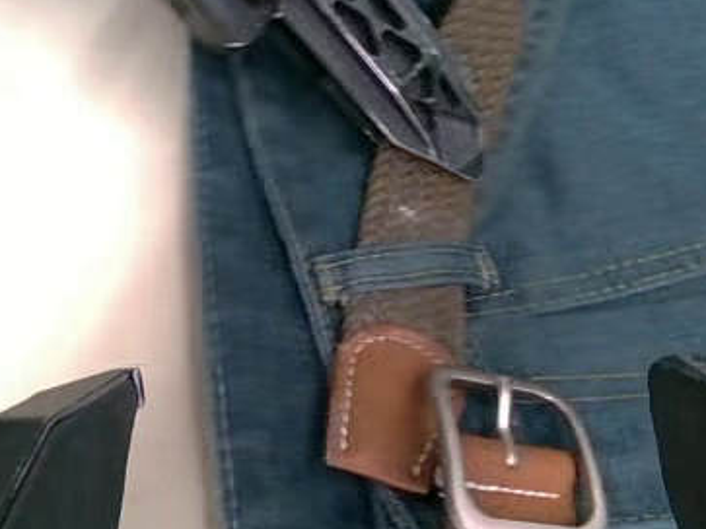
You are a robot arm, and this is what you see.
[request] What is the range offset of pixel (191, 49) behind the buckle near (518, 459)? Report lengths in inches. Answer in JSON.
[reply] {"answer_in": 2.4}
[request] whether pixel (78, 508) is farther from the viewer than pixel (605, 368)
Answer in JSON.
[reply] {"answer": false}
[request] Can you estimate how far pixel (508, 452) is from pixel (191, 49)? Report lengths in inches. Answer in JSON.
[reply] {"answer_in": 5.4}
